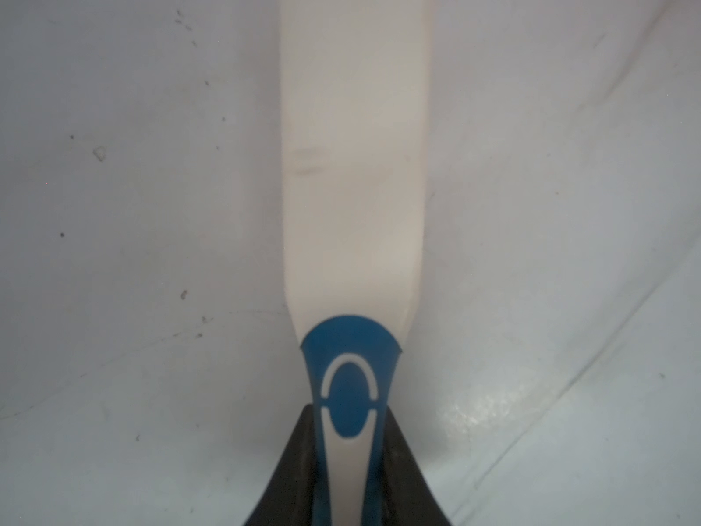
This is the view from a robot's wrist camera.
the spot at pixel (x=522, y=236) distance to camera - 91 millimeters
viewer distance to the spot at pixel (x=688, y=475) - 97 millimeters
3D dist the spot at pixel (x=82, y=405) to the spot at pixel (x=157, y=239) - 63 millimeters
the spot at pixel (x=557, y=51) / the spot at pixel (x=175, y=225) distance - 128 millimeters
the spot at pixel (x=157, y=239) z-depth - 97 millimeters
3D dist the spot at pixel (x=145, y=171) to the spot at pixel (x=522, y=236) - 122 millimeters
